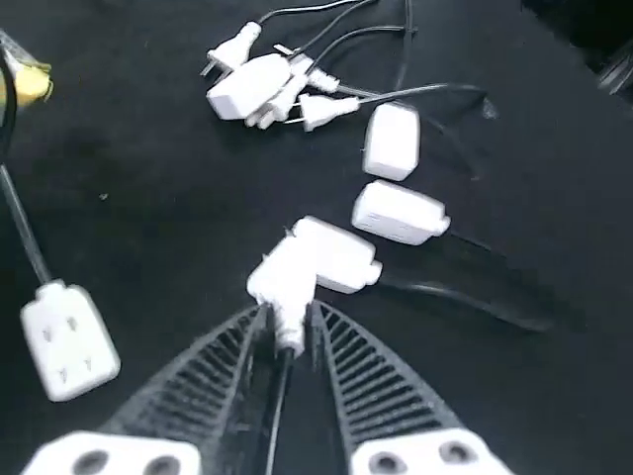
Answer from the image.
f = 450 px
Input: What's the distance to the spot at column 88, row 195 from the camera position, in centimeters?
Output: 27.5
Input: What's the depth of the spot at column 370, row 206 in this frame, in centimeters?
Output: 28.5
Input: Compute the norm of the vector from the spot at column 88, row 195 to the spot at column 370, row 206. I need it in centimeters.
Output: 17.4
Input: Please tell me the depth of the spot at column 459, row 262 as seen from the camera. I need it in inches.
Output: 12.3
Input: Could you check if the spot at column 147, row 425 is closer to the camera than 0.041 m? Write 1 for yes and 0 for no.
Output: 0
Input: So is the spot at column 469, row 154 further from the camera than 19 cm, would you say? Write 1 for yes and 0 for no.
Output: 1
